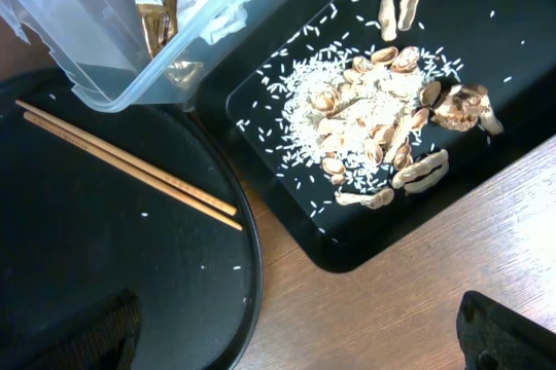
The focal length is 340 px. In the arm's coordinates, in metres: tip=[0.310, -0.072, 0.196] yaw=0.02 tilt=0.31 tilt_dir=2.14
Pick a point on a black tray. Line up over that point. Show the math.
Black tray: pixel (551, 62)
Spot straight below the gripper: (336, 187)
Gap right in the picture ≈ 0.156 m
Gap up in the picture ≈ 0.100 m
Picture right, in the arm's axes = (cos(yaw), sin(yaw)) = (cos(0.02), sin(0.02)) = (1.000, 0.020)
Picture up, in the arm's axes = (-sin(yaw), cos(yaw)) = (-0.020, 1.000)
Move = gap right × picture right + gap up × picture up = 0.156 × (1.000, 0.020) + 0.100 × (-0.020, 1.000) = (0.154, 0.103) m
Target = tip + move = (0.310, -0.072) + (0.154, 0.103) = (0.464, 0.031) m
Distance to move = √(0.154² + 0.103²) = 0.185 m
Lined up before the move (within 0.02 m)? 0.185 ≥ 0.02, so no
